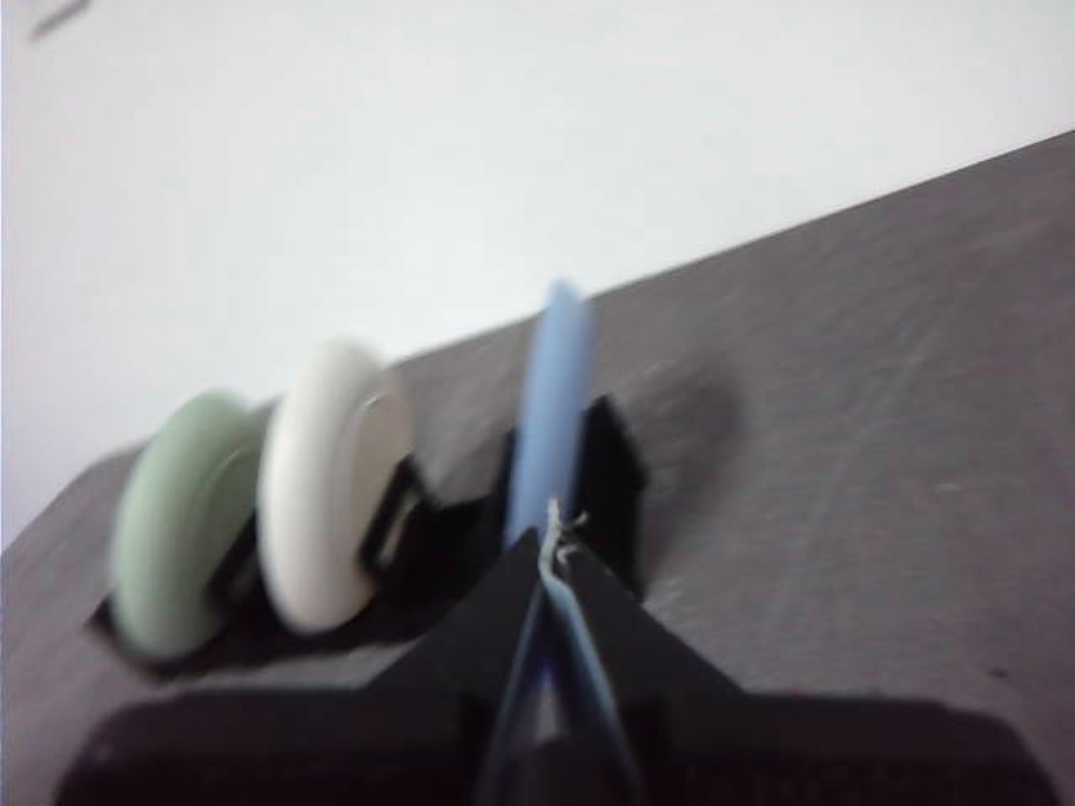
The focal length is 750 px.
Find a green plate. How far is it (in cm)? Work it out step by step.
Position in the image: (177, 523)
Edges: (145, 656), (219, 391)
Apparent size = √((219 − 145)² + (656 − 391)²) = 275 px
Real size ≈ 18.4 cm
Distance = focal length × real size / apparent size = 750 × 18.4 / 275 = 50.2 cm
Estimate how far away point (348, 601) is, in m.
0.477
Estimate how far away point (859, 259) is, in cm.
65.6
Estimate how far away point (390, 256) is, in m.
0.849
